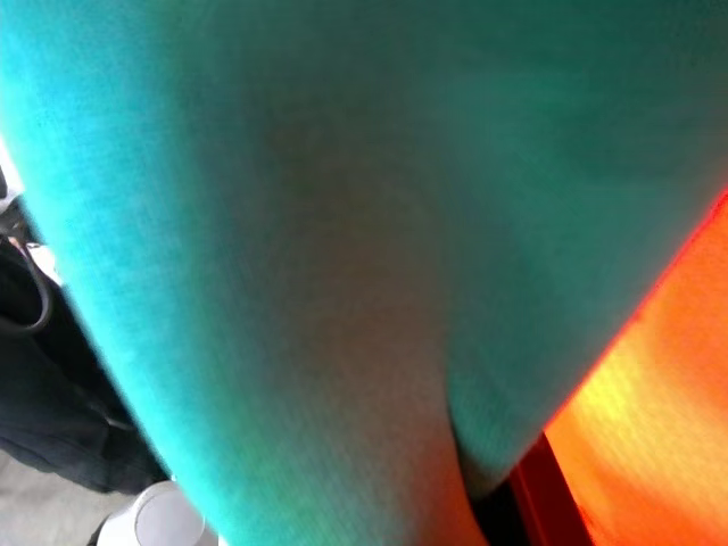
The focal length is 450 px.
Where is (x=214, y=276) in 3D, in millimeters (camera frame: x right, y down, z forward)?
(-16, 0, 51)

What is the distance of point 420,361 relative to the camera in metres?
0.06

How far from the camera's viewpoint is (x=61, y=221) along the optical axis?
0.05 m

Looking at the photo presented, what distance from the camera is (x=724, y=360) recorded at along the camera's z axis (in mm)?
89

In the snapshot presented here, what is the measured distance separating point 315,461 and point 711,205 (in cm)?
6.2

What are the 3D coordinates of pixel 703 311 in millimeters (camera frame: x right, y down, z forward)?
(70, 8, 90)

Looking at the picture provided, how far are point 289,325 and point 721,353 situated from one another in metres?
0.09

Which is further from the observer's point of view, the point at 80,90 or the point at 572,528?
the point at 572,528

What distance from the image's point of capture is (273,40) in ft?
0.17

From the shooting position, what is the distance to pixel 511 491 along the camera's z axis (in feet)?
0.21

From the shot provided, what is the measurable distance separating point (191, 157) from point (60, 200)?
1.4 cm

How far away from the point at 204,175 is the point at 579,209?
0.151 ft

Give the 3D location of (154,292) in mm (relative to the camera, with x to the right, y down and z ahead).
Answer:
(-23, 2, 50)

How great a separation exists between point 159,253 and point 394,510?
1.60 inches

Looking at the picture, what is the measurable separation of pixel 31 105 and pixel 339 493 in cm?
5.1

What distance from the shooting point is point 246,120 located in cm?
5.1

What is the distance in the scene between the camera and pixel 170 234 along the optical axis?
0.162ft

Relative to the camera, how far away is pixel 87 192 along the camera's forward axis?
0.05 meters

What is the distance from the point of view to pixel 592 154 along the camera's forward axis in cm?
5.7

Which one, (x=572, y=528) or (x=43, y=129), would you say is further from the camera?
(x=572, y=528)
